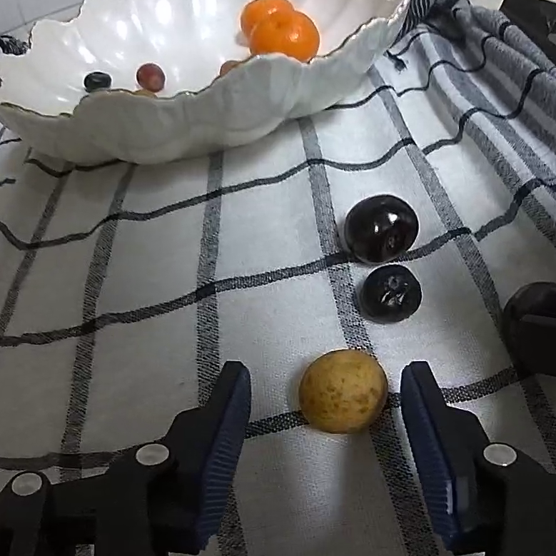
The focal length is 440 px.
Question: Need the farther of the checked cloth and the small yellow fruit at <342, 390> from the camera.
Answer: checked cloth

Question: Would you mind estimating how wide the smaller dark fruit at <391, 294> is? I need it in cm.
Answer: 2.4

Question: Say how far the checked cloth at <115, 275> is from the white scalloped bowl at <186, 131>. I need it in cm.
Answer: 7.1

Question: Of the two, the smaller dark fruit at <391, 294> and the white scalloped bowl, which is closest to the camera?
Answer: smaller dark fruit

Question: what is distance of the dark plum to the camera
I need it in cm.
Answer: 16.3

